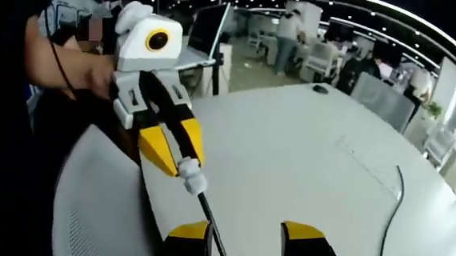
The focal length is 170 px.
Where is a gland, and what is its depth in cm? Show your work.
Position in the image: (191, 176)
Endpoints: (184, 158), (199, 194)
Size in the image = sqrt((199 - 184)^2 + (194 - 158)^2) = 39 px
Real size ≈ 3.3 cm
Depth = focal length * real size / size in the image = 170 * 3.3 / 39 = 14.4 cm
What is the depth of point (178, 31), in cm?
16.3
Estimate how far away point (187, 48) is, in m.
0.76
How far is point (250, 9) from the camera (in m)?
4.37
